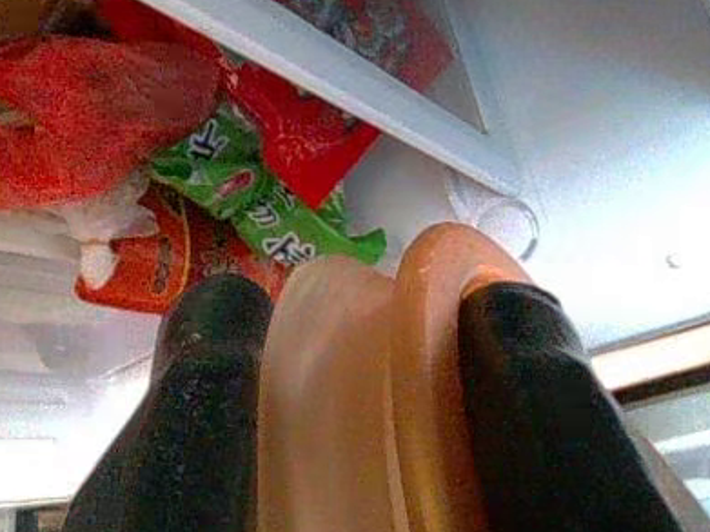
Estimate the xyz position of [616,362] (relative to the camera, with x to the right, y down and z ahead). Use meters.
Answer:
(0.167, 0.062, 0.486)

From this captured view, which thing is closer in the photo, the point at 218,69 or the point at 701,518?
the point at 701,518

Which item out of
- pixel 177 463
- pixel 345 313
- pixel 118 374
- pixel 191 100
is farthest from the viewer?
pixel 118 374

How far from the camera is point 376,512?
71mm

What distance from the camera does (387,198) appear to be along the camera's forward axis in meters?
0.58

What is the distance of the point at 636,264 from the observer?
487 millimetres

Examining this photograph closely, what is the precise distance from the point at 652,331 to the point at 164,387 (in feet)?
1.51

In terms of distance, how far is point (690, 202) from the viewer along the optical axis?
470mm

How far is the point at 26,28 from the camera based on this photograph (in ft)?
1.22

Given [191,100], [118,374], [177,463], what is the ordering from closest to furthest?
[177,463] < [191,100] < [118,374]

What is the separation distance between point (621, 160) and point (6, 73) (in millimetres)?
370

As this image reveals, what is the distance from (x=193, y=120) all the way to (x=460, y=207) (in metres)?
0.22

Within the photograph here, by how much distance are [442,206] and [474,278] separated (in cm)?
45.9

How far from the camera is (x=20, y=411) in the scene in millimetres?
694

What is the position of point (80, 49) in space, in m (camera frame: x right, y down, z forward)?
(-0.140, -0.110, 0.372)

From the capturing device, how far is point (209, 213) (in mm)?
509

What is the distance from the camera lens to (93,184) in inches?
15.42

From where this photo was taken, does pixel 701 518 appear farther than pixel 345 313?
No

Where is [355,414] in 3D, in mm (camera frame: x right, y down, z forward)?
(0, 16, 80)

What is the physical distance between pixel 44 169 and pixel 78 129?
28 millimetres

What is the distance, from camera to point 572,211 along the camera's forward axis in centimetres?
50.8

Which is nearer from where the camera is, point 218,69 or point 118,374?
point 218,69

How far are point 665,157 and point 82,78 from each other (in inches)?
13.77
